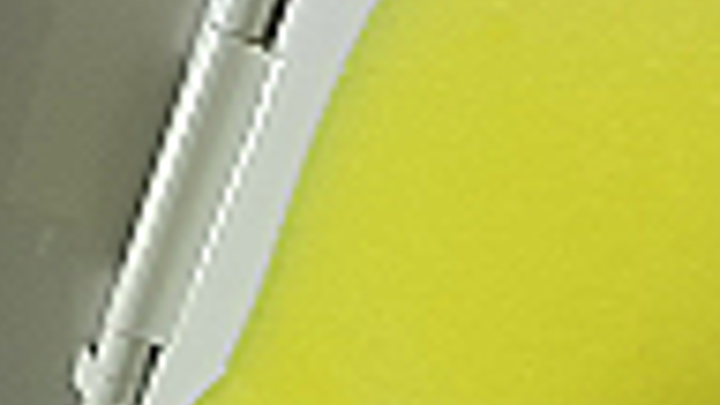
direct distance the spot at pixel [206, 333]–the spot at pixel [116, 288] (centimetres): 4.9
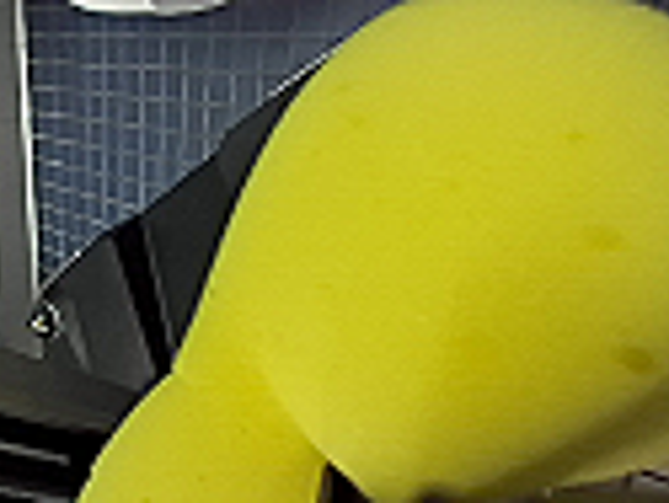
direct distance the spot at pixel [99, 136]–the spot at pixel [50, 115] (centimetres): 16.0
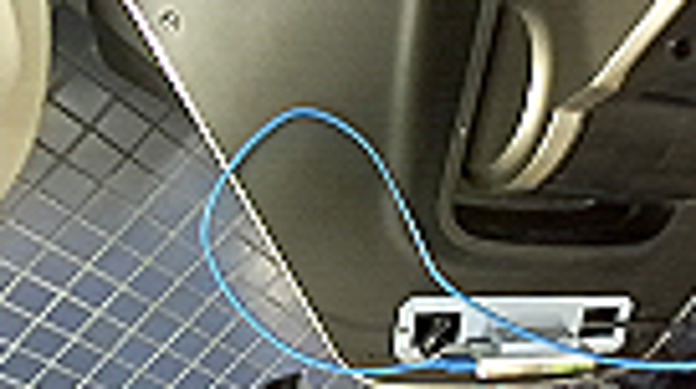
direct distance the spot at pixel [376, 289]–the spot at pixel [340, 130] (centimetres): 11.9
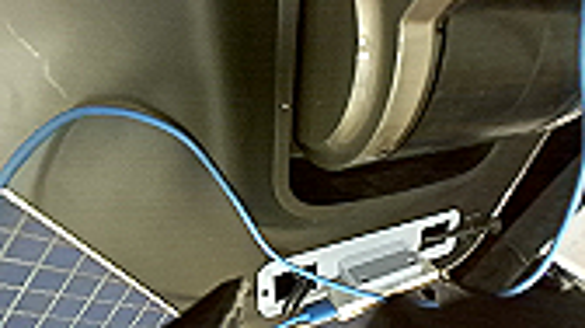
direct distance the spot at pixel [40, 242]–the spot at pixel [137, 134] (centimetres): 45.0
